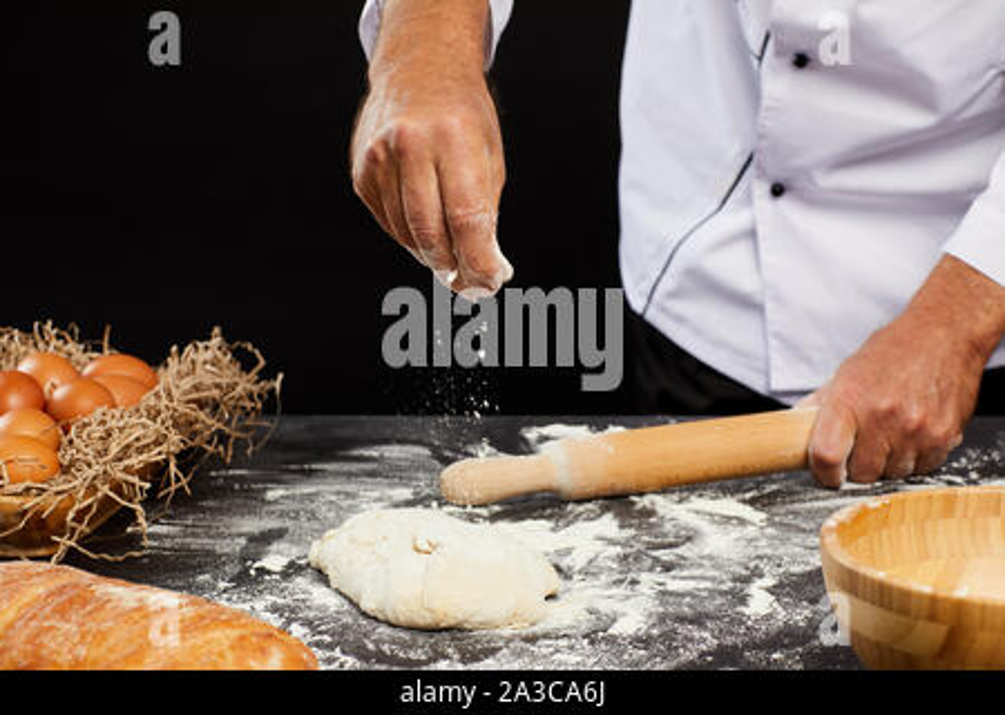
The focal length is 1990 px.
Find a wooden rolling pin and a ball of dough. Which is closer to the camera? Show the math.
Wooden rolling pin: pixel (637, 461), depth ≈ 152.9 cm
Ball of dough: pixel (434, 570), depth ≈ 131.1 cm
Comparison: 131.1 < 152.9
Answer: ball of dough
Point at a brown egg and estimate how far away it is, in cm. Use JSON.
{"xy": [121, 369], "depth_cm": 159.6}
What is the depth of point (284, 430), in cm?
175.1
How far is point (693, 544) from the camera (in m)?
1.437
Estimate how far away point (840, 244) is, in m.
1.729
